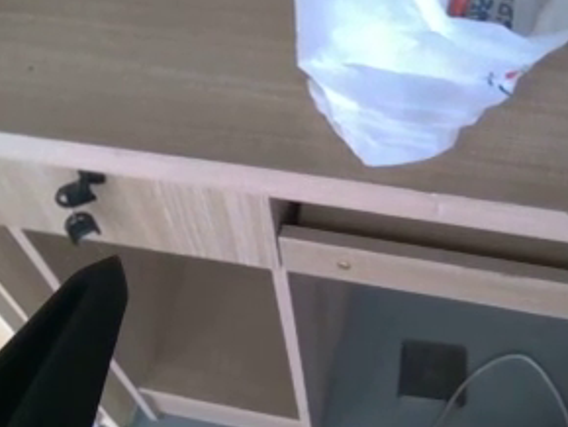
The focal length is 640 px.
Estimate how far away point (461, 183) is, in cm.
43.4
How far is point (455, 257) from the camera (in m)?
0.533
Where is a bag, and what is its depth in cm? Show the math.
Position in the image: (412, 67)
Opposite edges: (298, 51), (551, 51)
Apparent size = 551 - 298 = 253 px
Actual size ≈ 15.5 cm
Distance = focal length × actual size / apparent size = 640 × 15.5 / 253 = 39.2 cm
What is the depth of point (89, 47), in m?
0.520
